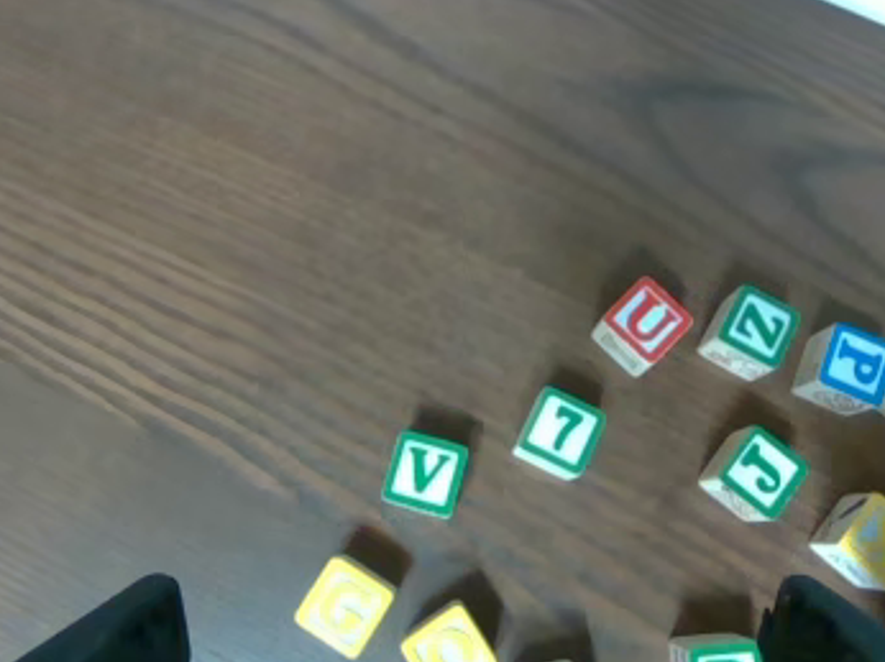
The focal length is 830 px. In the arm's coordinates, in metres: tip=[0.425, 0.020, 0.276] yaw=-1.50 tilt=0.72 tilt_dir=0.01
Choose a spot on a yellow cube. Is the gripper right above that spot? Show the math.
Yellow cube: pixel (351, 596)
Spot straight below the gripper: (428, 574)
Gap right in the image ≈ -0.031 m
Gap up in the image ≈ -0.009 m
Image right, in the arm's axes = (cos(yaw), sin(yaw)) = (cos(-1.50), sin(-1.50)) = (0.071, -0.997)
Image up, in the arm's axes = (-sin(yaw), cos(yaw)) = (0.997, 0.071)
Move = gap right × image right + gap up × image up = -0.031 × (0.071, -0.997) + (-0.009) × (0.997, 0.071) = (-0.011, 0.030) m
New position = tip + move = (0.425, 0.020) + (-0.011, 0.030) = (0.414, 0.050) m
Distance to move = √((-0.011)² + 0.030²) = 0.032 m
Lined up (within 0.02 m)? 0.032 ≥ 0.02, so no
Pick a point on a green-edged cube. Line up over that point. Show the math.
Green-edged cube: pixel (561, 433)
Spot straight below the gripper: (428, 574)
Gap right in the image ≈ 0.055 m
Gap up in the image ≈ 0.059 m
Image right, in the arm's axes = (cos(yaw), sin(yaw)) = (cos(-1.50), sin(-1.50)) = (0.071, -0.997)
Image up, in the arm's axes = (-sin(yaw), cos(yaw)) = (0.997, 0.071)
Move = gap right × image right + gap up × image up = 0.055 × (0.071, -0.997) + 0.059 × (0.997, 0.071) = (0.063, -0.051) m
New position = tip + move = (0.425, 0.020) + (0.063, -0.051) = (0.488, -0.031) m
Distance to move = √(0.063² + (-0.051)²) = 0.081 m
Lined up already (within 0.02 m)? 0.081 ≥ 0.02, so no
